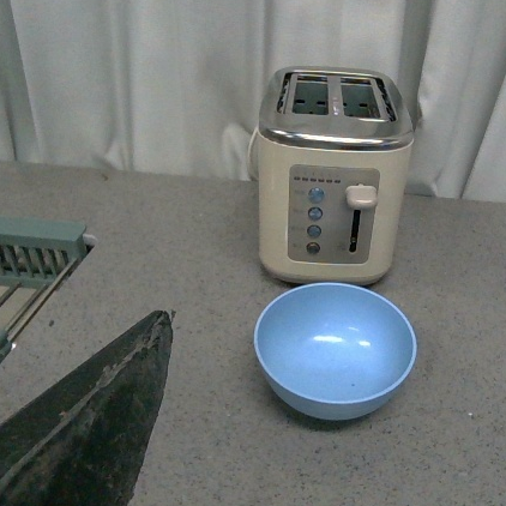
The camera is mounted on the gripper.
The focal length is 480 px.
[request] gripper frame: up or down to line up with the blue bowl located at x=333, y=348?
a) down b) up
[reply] a
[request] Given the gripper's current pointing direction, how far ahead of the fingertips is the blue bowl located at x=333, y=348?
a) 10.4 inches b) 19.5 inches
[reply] a
